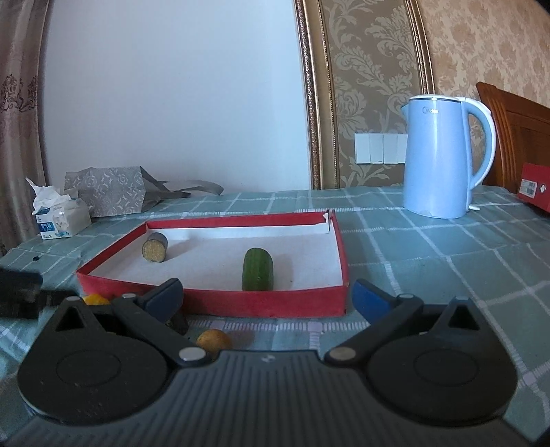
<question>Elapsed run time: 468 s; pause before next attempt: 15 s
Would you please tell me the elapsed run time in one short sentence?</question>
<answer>The elapsed run time is 468 s.</answer>
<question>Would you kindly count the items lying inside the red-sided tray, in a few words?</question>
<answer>Two items.</answer>
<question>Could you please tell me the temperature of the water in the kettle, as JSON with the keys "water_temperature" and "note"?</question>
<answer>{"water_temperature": null, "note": "I can't tell this from the photo."}</answer>
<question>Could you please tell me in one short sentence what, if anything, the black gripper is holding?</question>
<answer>The gripper doesn't appear to be holding anything.</answer>
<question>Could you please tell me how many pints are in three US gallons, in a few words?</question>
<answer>24 US pints.</answer>
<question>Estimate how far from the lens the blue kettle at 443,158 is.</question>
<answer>Around 38.4cm.</answer>
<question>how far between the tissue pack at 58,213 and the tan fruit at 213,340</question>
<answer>Around 53.9cm.</answer>
